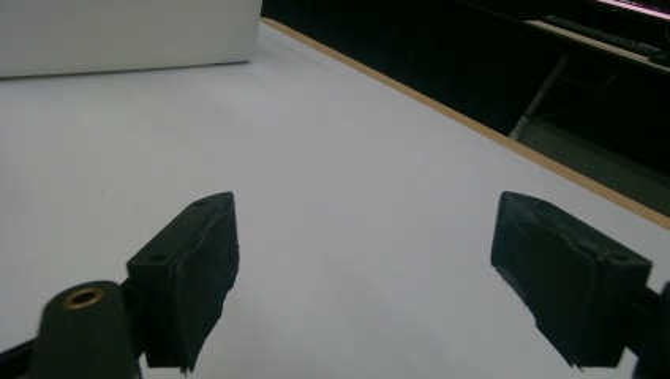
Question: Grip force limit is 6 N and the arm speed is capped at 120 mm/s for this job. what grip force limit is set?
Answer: The grip force limit is 6 N.

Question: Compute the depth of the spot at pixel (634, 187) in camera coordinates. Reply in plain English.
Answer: About 1411mm from the camera.

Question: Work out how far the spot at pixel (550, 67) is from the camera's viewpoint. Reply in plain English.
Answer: Estimated at 1456mm.

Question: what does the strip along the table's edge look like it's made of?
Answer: It looks like wood or a wood-look edging.

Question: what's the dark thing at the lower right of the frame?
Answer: It's one of the gripper's fingers.

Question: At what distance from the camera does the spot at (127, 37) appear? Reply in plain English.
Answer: The spot at (127, 37) sits about 315mm away.

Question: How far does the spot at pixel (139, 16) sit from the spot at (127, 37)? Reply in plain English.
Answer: Approximately 22mm.

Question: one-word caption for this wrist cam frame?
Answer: Gripper

